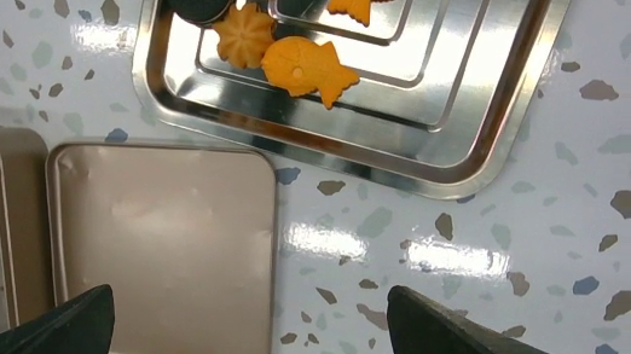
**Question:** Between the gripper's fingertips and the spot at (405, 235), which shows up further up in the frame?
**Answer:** In the frame, the spot at (405, 235) appears further up.

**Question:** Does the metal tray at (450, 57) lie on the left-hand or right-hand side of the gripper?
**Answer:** It's right for the metal tray at (450, 57).

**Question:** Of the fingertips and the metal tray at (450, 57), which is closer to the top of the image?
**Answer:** The metal tray at (450, 57) is closer to the top edge than the fingertips.

